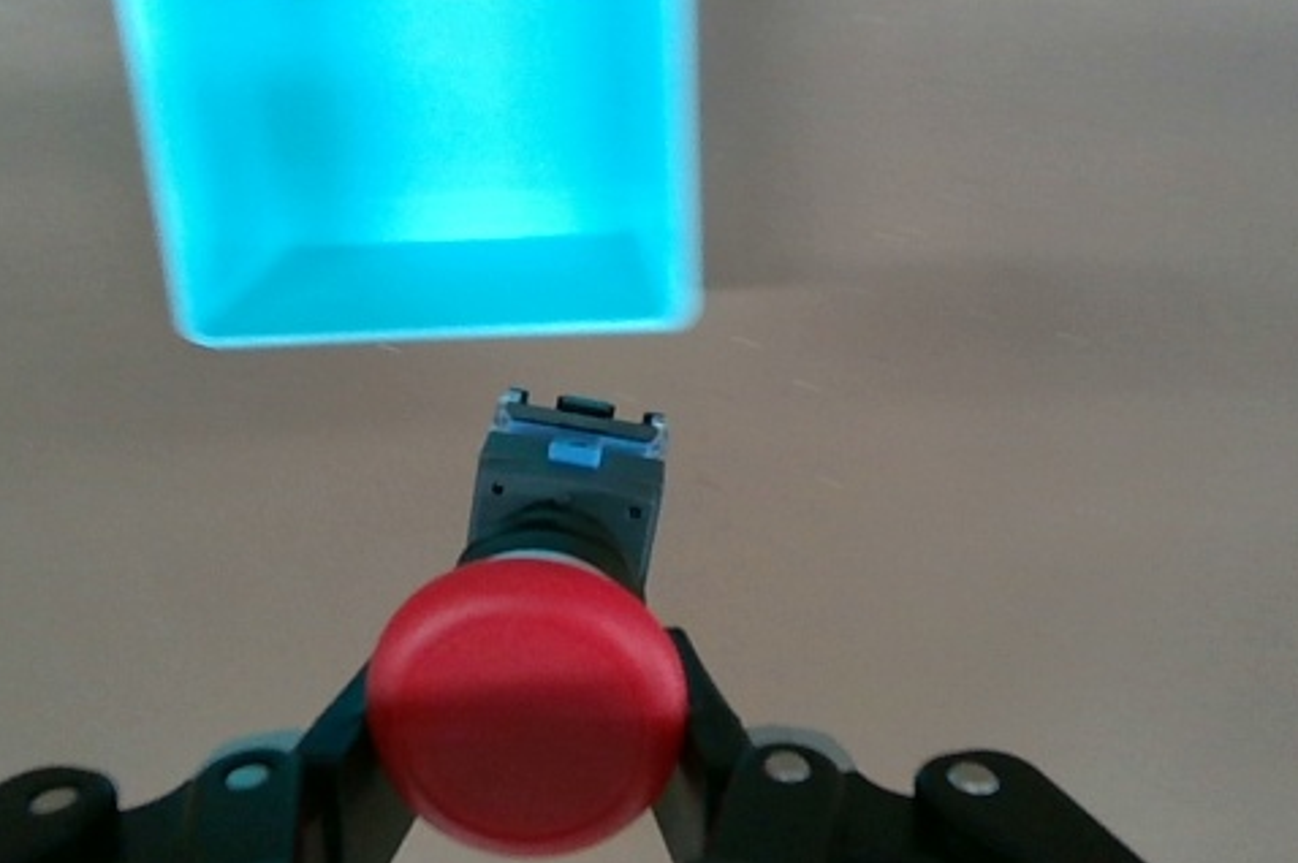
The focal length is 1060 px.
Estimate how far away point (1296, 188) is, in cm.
35.1
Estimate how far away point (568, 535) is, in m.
0.150
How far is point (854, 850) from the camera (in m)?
0.105
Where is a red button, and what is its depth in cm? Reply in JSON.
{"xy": [528, 690], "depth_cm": 12.3}
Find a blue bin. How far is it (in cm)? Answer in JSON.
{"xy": [414, 137], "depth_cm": 34.7}
